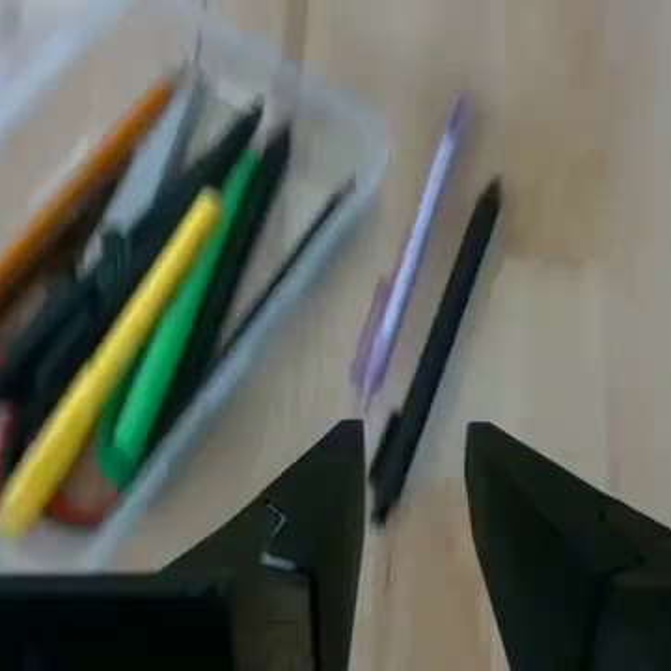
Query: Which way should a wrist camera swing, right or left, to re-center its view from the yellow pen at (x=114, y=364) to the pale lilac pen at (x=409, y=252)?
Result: right
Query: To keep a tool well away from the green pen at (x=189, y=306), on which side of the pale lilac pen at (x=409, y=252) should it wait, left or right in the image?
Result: right
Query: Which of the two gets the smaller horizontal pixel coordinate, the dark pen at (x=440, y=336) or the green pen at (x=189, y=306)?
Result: the green pen
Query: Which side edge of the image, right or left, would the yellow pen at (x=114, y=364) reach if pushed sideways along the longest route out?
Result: right
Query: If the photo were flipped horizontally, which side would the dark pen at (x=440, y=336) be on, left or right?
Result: left
